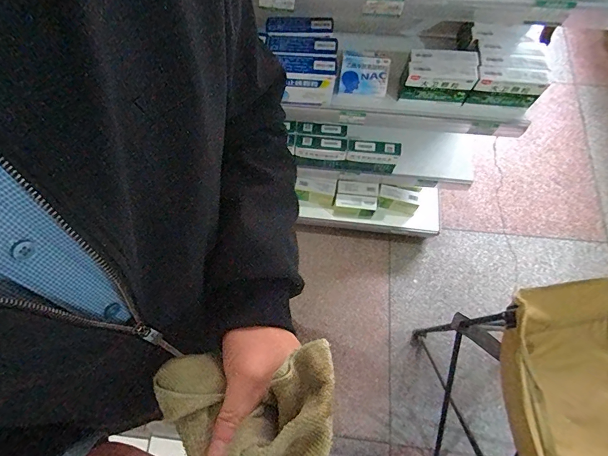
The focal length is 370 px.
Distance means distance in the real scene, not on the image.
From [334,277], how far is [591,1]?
997 millimetres

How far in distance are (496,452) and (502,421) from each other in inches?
3.70

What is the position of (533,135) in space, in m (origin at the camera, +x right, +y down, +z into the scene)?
(0.926, -0.375, 1.598)

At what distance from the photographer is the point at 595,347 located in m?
1.018

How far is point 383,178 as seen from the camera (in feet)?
3.738

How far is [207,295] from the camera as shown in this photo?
298mm

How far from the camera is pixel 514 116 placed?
868mm

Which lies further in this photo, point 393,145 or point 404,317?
point 404,317

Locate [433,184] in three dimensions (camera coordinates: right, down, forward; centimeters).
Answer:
(37.0, -12.7, 111.1)

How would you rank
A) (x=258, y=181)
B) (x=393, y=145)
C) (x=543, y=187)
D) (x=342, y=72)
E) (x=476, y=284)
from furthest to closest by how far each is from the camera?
(x=543, y=187) → (x=476, y=284) → (x=393, y=145) → (x=342, y=72) → (x=258, y=181)

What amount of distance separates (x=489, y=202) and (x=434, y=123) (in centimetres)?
74.8

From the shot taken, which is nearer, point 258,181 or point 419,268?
point 258,181

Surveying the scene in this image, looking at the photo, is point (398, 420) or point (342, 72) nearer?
point (342, 72)

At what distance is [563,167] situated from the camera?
158.4 centimetres

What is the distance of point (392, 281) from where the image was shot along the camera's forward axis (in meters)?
1.383

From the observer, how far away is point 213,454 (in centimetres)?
22.6

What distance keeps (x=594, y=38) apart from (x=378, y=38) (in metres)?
1.303

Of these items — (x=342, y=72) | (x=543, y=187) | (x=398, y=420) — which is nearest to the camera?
(x=342, y=72)

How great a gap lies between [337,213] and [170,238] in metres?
1.047

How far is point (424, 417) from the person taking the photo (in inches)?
48.43

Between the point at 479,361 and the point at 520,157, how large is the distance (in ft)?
2.719

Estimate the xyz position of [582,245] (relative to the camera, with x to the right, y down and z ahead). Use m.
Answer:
(1.022, 0.065, 1.468)

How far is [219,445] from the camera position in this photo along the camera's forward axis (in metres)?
0.227
